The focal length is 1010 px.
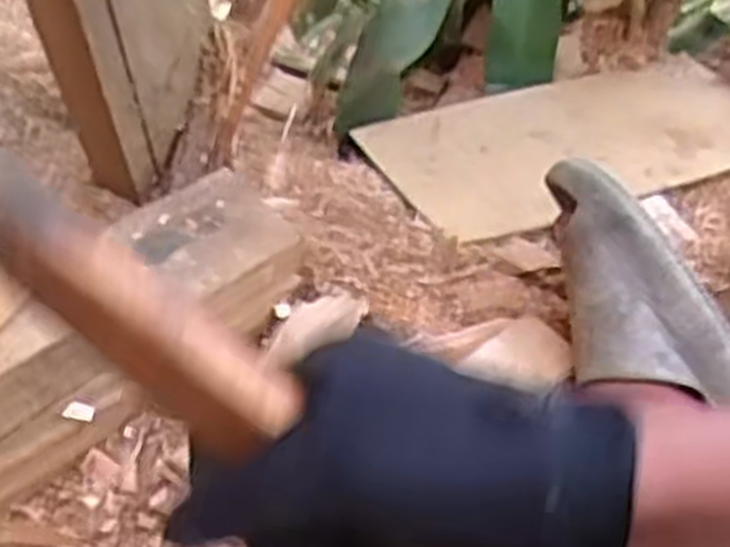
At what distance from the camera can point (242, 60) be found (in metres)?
0.746

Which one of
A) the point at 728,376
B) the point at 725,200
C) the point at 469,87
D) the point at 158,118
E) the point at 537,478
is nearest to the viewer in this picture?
the point at 537,478

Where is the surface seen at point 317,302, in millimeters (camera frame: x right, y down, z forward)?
(-32, 21, 710)

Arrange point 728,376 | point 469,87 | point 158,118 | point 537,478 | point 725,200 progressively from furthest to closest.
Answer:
1. point 469,87
2. point 725,200
3. point 158,118
4. point 728,376
5. point 537,478

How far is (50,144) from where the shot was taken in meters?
0.897

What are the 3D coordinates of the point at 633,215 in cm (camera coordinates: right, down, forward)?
(17.5, -3.8, 64.6)

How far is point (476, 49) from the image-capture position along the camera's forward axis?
3.832 feet

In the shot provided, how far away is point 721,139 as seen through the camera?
0.941 m

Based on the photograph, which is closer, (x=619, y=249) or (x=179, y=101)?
(x=619, y=249)

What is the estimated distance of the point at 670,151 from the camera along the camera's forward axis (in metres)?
0.920

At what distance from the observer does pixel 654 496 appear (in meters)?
0.323

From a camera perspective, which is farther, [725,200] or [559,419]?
[725,200]

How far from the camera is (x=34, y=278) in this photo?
1.088ft

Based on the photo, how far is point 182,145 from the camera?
2.507ft

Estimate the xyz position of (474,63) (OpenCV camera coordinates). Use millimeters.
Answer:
(125, -236, 1143)

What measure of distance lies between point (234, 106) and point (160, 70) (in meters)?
0.062

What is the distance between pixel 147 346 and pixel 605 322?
1.250 feet

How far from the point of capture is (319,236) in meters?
0.799

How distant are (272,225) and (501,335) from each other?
0.176 m

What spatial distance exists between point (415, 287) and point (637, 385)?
0.206 m

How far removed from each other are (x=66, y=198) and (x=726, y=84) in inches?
25.74

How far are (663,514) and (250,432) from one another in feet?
0.461

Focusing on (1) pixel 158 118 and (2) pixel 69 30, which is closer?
(2) pixel 69 30
